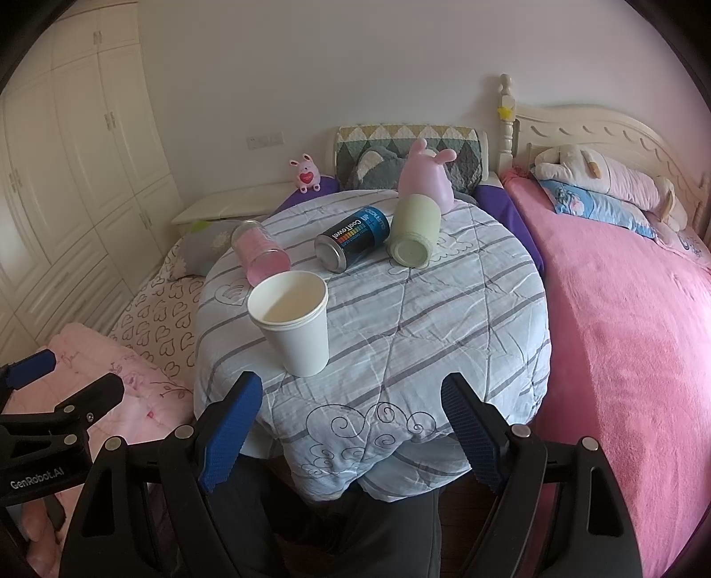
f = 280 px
Query: What's the overall length of the white paper cup?
Result: 10.1 centimeters.
Query: Judging by the image, how wide do you think the white paper cup is?
Result: 6.0 centimeters.
Query: Need the closer of the pale green tumbler and the white paper cup to the camera.
Result: The white paper cup.
Query: Find the distance between the striped cloth and the camera.
Result: 24.0 centimeters.
Query: How far off is the plush animal at x=307, y=177 from whoever took this picture?
Result: 102.1 centimeters.
